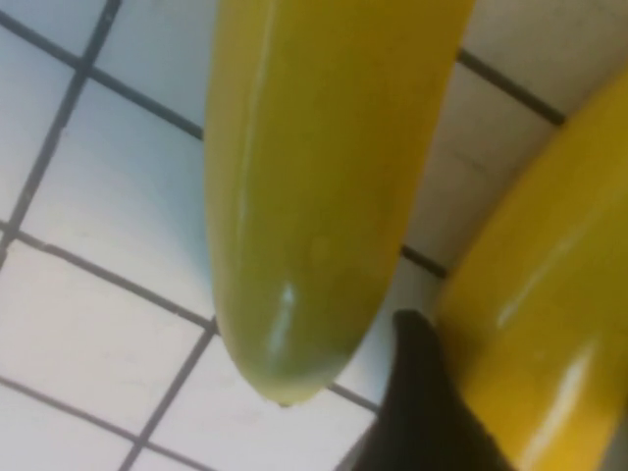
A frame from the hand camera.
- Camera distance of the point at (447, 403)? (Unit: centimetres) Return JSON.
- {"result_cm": 8.2}
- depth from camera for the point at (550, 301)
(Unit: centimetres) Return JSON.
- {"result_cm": 10.4}
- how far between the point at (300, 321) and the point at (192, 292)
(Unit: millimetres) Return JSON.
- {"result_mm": 44}
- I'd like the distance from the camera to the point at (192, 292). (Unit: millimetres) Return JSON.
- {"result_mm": 138}
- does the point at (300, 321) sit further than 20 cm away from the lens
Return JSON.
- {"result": false}
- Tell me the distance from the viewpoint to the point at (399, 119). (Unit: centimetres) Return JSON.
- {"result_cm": 9.2}
